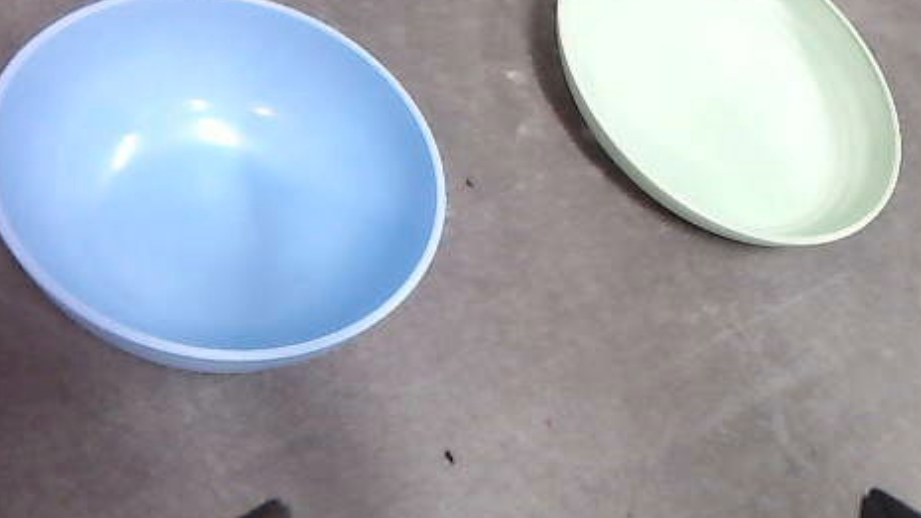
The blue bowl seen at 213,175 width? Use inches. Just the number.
5.3
